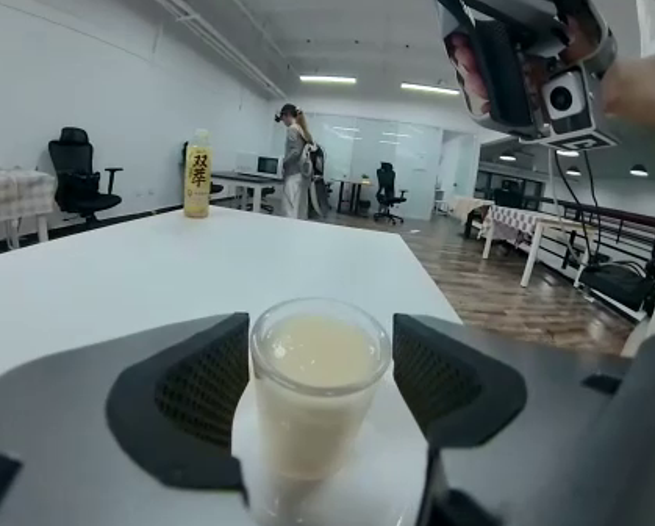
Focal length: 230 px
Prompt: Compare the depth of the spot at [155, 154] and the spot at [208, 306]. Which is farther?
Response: Of the spot at [155, 154] and the spot at [208, 306], the more remote from the camera is the spot at [155, 154].

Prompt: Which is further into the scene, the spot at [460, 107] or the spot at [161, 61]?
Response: Out of the spot at [460, 107] and the spot at [161, 61], the one further from the camera is the spot at [460, 107].

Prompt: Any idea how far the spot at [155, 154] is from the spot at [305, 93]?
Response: The direct distance between the spot at [155, 154] and the spot at [305, 93] works out to 389 centimetres.

